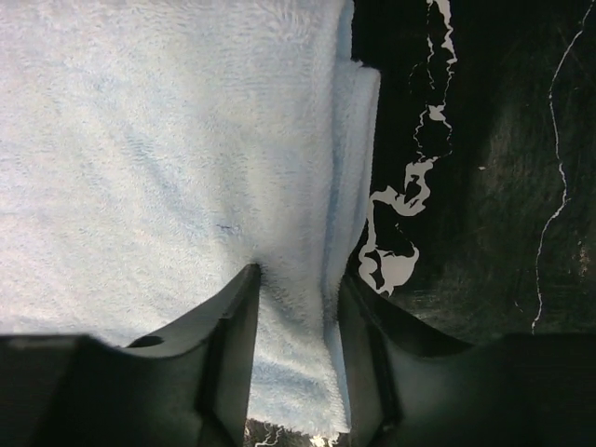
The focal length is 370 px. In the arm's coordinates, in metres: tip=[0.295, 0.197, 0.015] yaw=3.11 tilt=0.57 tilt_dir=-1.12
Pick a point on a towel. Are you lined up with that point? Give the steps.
Towel: at (187, 139)
Where the gripper would land: (297, 275)
Gap right in the image ~ -0.035 m
Gap up in the image ~ 0.055 m
Image right, in the arm's axes = (cos(yaw), sin(yaw)) = (cos(3.11), sin(3.11)) = (-1.000, 0.032)
Image up, in the arm's axes = (-sin(yaw), cos(yaw)) = (-0.032, -1.000)
Move = gap right * image right + gap up * image up = -0.035 * (-1.000, 0.032) + 0.055 * (-0.032, -1.000) = (0.033, -0.056) m
New position = tip + move = (0.295, 0.197) + (0.033, -0.056) = (0.328, 0.141) m
Distance to move = sqrt(0.033**2 + (-0.056)**2) = 0.065 m
Lined up (within 0.02 m)? 0.065 >= 0.02, so no
